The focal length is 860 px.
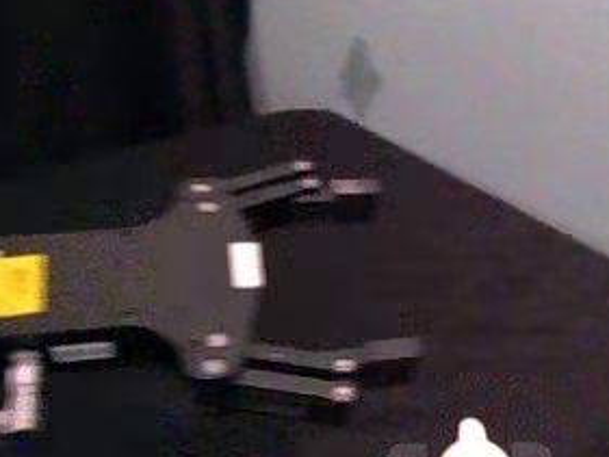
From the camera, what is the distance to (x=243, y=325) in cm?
28.7

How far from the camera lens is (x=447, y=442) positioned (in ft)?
1.33

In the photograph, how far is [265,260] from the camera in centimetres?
58.6

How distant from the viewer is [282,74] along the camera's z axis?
896 millimetres

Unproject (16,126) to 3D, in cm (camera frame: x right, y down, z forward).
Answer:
(-28.2, -10.2, 89.1)

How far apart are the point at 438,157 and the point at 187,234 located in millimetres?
401

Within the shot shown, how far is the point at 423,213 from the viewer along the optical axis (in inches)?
24.00

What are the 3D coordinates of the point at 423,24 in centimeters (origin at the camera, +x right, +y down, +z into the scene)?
(9.2, -15.7, 64.6)

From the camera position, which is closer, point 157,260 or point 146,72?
point 157,260

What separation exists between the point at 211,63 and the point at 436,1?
35.3cm

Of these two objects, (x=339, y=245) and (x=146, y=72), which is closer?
(x=339, y=245)

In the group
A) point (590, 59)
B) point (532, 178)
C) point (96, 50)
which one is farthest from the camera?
point (96, 50)

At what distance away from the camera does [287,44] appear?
0.86 meters

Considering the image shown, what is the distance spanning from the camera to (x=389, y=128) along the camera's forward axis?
738 mm

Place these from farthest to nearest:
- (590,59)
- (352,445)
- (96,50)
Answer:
(96,50) → (590,59) → (352,445)

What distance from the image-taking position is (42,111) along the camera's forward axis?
35.34 inches

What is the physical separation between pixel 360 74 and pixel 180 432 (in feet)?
1.35

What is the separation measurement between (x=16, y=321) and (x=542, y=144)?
0.38 m

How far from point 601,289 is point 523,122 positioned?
139 millimetres

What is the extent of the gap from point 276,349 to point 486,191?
1.258ft

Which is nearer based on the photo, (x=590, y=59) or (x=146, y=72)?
(x=590, y=59)

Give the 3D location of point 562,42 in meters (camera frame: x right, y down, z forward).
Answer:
(0.162, -0.118, 0.518)

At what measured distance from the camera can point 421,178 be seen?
2.164ft
